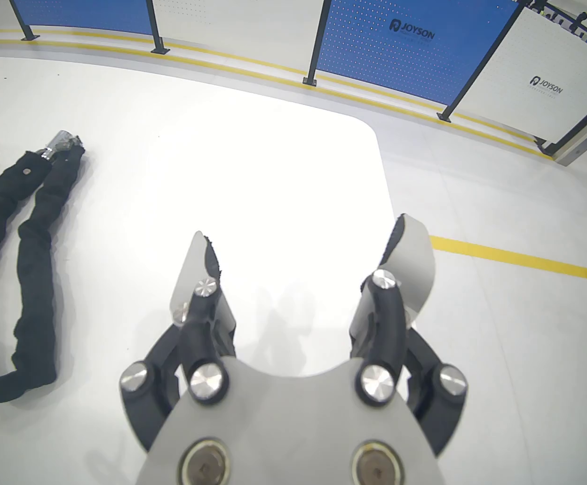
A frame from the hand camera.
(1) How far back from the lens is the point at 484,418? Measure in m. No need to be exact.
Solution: 0.92 m
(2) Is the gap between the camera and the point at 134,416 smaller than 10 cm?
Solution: yes
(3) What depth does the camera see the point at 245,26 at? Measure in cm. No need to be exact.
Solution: 174 cm
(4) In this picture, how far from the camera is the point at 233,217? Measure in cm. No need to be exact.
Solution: 25 cm
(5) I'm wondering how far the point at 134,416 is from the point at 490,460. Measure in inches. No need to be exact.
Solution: 57 in
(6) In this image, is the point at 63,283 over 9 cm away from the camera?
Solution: yes
